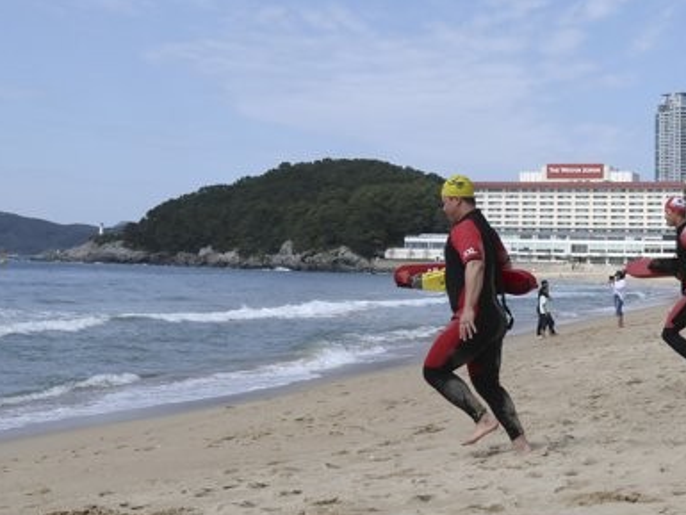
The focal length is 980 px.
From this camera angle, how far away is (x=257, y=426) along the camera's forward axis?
35.3 feet

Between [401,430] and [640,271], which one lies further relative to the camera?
[401,430]

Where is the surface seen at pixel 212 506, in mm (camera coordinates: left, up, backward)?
(675, -1372, -5799)

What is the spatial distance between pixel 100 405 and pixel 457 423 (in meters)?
6.05

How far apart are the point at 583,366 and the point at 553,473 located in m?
9.10

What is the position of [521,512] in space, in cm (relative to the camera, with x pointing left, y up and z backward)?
(-91, -128, -494)

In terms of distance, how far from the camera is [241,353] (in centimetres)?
2175

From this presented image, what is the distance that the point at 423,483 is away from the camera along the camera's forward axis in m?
6.05

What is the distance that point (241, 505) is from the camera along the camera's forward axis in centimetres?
578

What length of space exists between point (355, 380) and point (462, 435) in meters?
7.64

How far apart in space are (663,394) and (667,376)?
176 cm

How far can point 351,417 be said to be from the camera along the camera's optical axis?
1094cm

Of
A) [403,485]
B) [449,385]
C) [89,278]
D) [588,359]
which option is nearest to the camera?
[403,485]

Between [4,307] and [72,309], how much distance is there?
216 centimetres

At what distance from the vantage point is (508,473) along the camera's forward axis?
619cm

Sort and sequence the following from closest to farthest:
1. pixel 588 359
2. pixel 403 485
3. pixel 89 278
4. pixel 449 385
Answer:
pixel 403 485
pixel 449 385
pixel 588 359
pixel 89 278

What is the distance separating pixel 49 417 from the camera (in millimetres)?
12737

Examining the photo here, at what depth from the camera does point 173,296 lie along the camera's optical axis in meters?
51.6

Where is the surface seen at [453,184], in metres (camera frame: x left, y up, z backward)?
(-0.80, 0.52, -6.91)

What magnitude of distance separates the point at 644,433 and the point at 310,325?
23815mm

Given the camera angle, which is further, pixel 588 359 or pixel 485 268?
pixel 588 359

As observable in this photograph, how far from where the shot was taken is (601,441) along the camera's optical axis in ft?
23.9

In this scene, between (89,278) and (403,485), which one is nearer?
(403,485)
